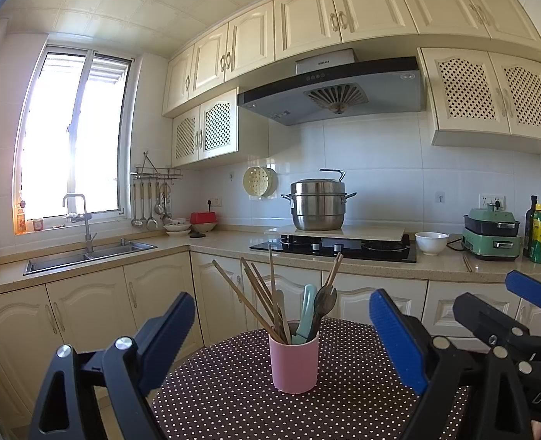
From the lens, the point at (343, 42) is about 33.7 in away.
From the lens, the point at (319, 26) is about 35.6 in away.
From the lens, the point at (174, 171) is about 72.7 in away.
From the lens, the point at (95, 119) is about 51.5 in away.
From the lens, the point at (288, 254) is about 39.9 in away.
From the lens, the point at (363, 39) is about 31.6 in away.
